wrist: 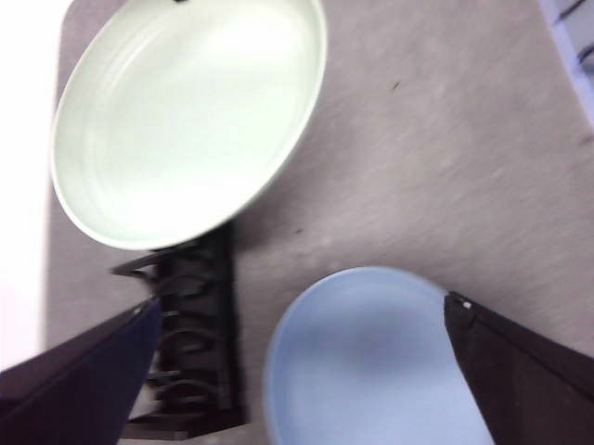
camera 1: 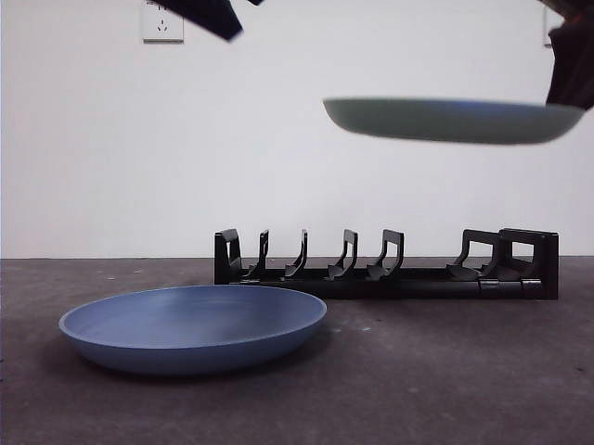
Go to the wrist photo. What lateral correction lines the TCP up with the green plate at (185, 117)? 9.2 cm to the left
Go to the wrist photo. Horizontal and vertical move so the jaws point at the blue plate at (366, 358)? 5.1 cm to the right; 15.3 cm down
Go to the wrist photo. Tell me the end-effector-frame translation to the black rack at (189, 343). 11.8 cm to the left; 19.7 cm down; 25.0 cm forward
